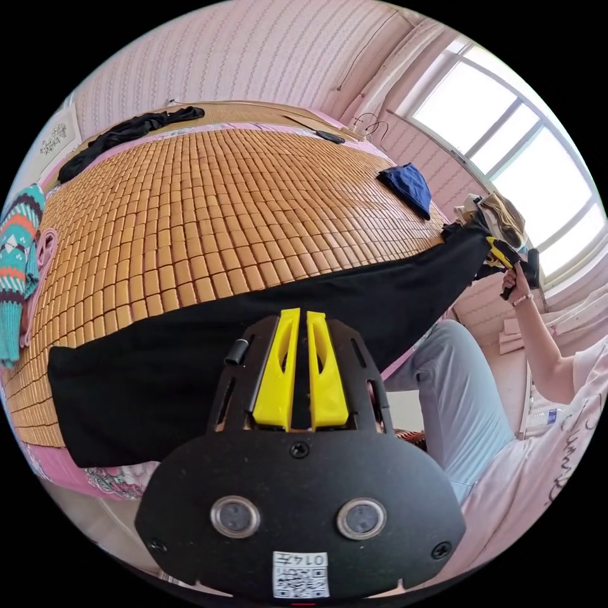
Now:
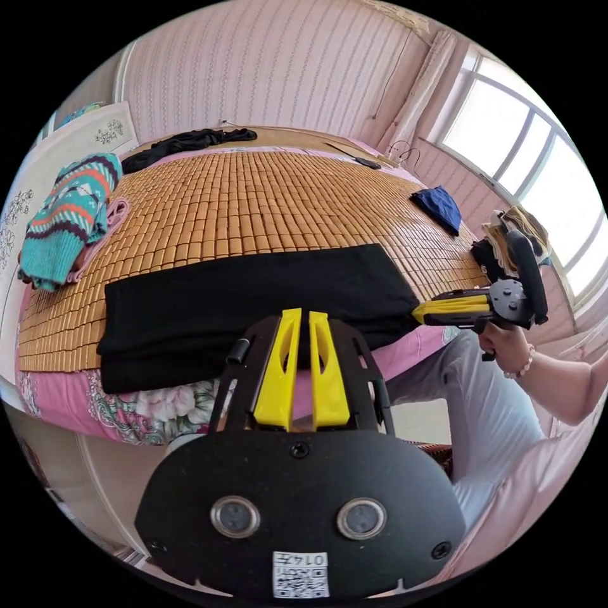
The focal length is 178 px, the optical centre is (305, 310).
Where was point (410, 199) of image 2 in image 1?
[378, 178]
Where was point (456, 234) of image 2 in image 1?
[427, 217]
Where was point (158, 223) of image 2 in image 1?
[85, 254]
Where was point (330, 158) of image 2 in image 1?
[287, 132]
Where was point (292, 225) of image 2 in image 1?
[235, 233]
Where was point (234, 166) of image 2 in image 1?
[171, 155]
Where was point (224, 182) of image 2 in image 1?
[156, 180]
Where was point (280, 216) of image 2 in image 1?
[220, 221]
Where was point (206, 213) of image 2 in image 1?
[133, 231]
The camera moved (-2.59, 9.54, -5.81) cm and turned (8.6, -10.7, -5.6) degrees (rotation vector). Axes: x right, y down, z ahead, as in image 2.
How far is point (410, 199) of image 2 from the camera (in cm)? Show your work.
Same point in image 1: (378, 178)
Lens distortion: too large to triangulate
Depth ≈ 71.4 cm
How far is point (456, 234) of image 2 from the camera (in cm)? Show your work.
Same point in image 1: (427, 217)
Lens distortion: too large to triangulate
Depth ≈ 63.2 cm
